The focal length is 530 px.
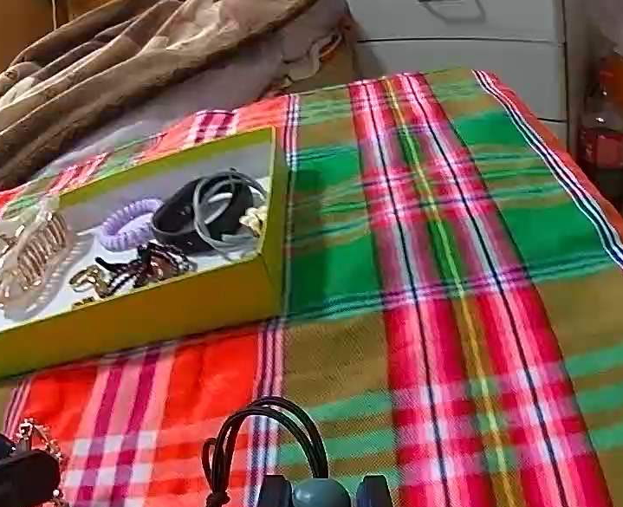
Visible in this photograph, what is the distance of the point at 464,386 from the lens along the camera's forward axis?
184 millimetres

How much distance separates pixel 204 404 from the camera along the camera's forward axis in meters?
0.208

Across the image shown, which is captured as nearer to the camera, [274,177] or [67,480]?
[67,480]

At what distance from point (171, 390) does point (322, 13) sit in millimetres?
921

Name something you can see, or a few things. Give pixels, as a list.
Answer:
- bead cord [314,503]

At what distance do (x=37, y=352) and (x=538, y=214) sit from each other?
0.265m

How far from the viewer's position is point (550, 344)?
0.617ft

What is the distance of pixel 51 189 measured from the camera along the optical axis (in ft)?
1.554

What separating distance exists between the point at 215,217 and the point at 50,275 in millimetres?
131

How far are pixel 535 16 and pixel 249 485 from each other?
0.848 meters

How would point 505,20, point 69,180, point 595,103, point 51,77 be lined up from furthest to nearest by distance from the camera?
point 51,77 → point 595,103 → point 505,20 → point 69,180

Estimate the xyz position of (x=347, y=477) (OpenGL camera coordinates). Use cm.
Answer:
(1.2, -7.4, -16.6)

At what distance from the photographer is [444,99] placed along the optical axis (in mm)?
399

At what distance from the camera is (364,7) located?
2.992ft

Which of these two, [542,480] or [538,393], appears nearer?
[542,480]

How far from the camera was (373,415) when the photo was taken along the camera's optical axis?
18.4cm

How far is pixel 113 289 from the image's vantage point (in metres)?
0.279

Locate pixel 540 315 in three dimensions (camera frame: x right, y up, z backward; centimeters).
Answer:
(9.2, -2.2, -20.1)
